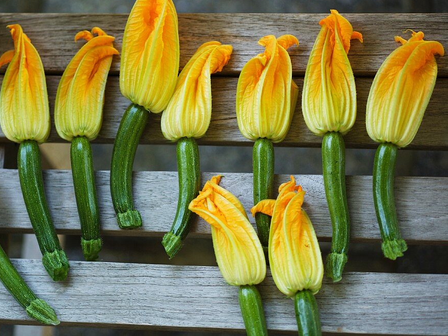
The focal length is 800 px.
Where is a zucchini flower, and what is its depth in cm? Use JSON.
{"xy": [331, 122], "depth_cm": 55.4}
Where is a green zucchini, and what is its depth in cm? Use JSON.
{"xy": [336, 202], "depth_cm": 55.0}
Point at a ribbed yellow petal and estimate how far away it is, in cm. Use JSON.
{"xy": [150, 48], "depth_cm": 56.1}
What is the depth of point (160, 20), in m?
0.56
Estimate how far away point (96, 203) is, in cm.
57.2
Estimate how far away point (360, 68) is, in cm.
59.3
